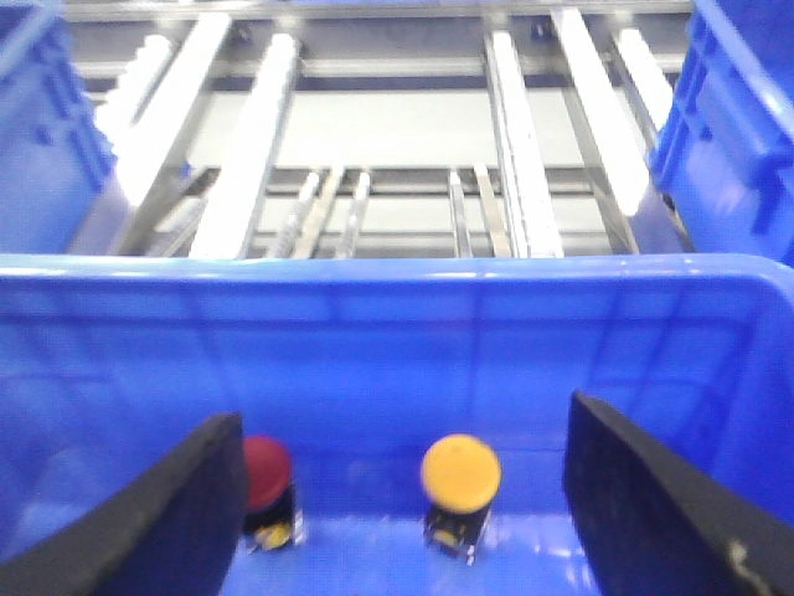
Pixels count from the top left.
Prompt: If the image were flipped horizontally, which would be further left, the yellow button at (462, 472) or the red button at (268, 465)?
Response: The yellow button

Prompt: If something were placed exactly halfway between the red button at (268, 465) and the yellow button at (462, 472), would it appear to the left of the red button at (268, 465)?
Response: No

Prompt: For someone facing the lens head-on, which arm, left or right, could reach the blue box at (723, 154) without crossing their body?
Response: Left

